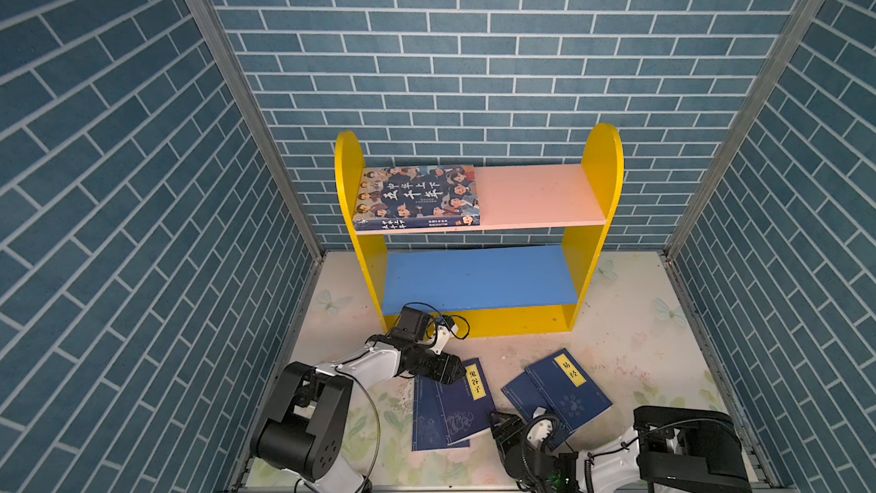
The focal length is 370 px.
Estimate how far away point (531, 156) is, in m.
1.014
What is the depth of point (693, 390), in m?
0.941
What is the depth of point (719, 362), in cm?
104.0
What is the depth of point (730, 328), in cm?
99.5
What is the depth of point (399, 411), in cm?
90.1
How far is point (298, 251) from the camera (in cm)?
118.0
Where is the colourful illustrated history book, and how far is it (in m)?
(414, 195), 0.736 m
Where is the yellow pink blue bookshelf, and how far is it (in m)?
(523, 269), 1.028 m
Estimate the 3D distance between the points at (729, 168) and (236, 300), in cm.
130.0
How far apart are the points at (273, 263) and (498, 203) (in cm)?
67.5
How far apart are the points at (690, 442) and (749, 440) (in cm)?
59.4
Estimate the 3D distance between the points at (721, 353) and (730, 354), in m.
0.044
